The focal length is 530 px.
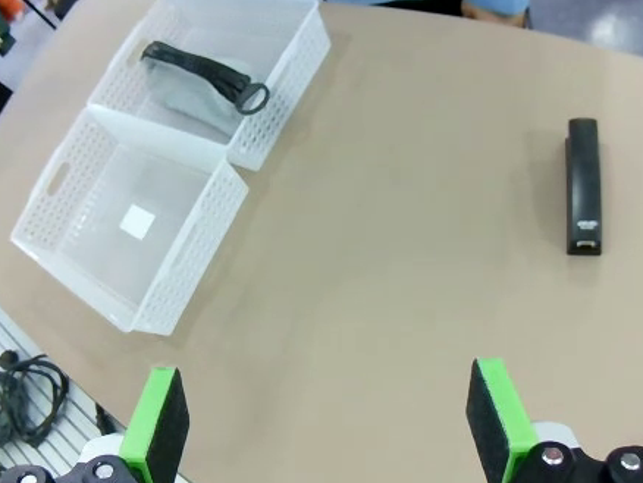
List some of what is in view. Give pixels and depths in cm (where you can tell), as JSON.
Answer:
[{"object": "small white label", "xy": [138, 219], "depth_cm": 65.7}, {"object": "counter", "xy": [407, 275], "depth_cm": 49.8}, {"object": "black band", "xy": [206, 72]}]

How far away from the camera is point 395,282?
500mm

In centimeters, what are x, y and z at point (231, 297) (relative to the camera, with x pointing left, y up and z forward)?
(9.7, -6.0, 56.5)

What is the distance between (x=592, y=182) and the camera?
1.367 feet

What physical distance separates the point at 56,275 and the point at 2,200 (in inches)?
14.05

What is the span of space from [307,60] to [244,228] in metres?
0.21

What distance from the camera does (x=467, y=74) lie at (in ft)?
1.80

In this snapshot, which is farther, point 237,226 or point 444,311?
point 237,226

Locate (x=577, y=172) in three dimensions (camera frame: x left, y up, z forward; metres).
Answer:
(-0.223, 0.059, 0.425)

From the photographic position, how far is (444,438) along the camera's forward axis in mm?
432

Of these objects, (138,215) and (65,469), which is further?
(65,469)

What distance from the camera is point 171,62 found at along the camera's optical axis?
0.61 m

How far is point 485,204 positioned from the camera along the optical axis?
19.36 inches

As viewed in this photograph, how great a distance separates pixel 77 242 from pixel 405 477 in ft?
1.73

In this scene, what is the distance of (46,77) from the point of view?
909mm

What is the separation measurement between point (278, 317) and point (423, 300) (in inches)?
5.85

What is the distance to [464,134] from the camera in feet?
1.72

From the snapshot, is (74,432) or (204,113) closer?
(204,113)
